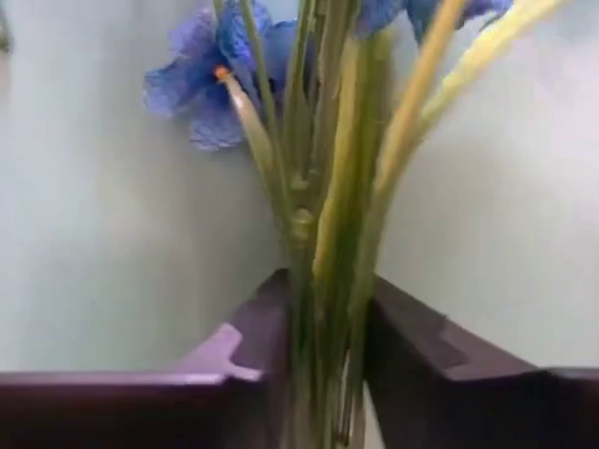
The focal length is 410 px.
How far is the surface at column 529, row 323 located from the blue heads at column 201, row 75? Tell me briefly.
That's roughly 11.6 cm.
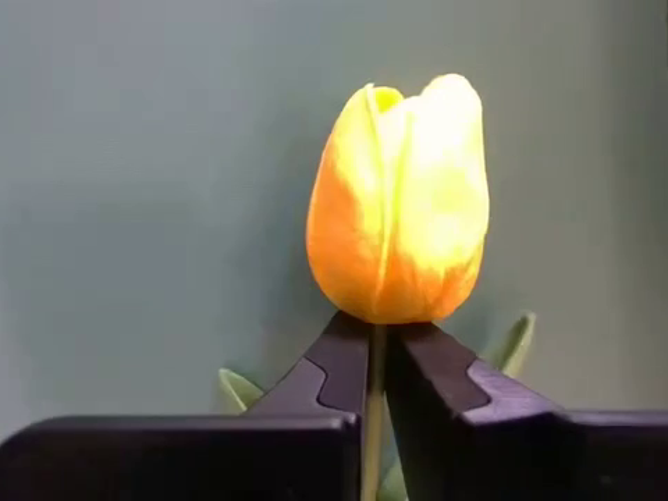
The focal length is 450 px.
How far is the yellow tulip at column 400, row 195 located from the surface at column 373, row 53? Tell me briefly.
That's roughly 3.5 cm.
